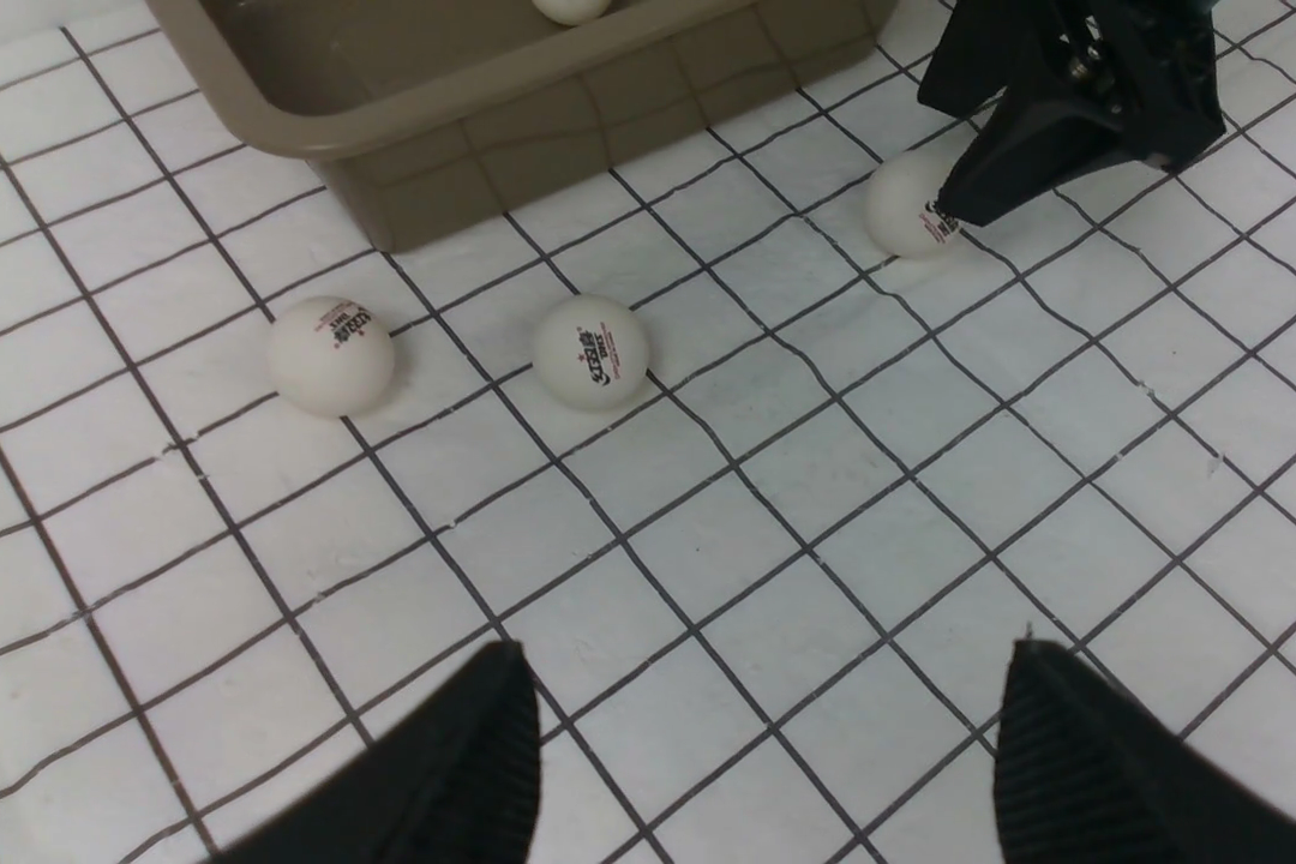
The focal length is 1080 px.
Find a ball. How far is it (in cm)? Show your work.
Position in the image: (329, 343)
Endpoints: (331, 297), (331, 417)
Apparent span = 417 − 297 = 120 px
Real span ≈ 4.0 cm
Distance from the camera = focal length × real span ÷ apparent span = 1080 × 4.0 ÷ 120 = 36.0 cm
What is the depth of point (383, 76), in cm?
46.6
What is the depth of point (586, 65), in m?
0.353
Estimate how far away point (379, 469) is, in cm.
36.7
